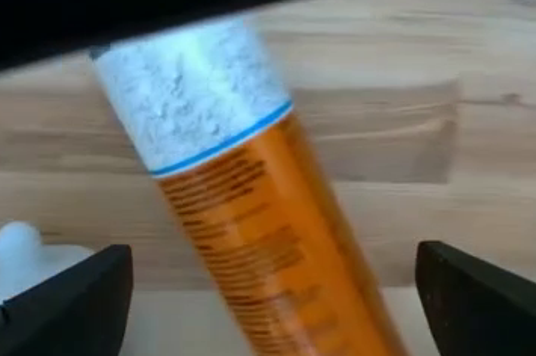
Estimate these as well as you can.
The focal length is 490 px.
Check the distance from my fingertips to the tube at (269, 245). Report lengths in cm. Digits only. 3.1
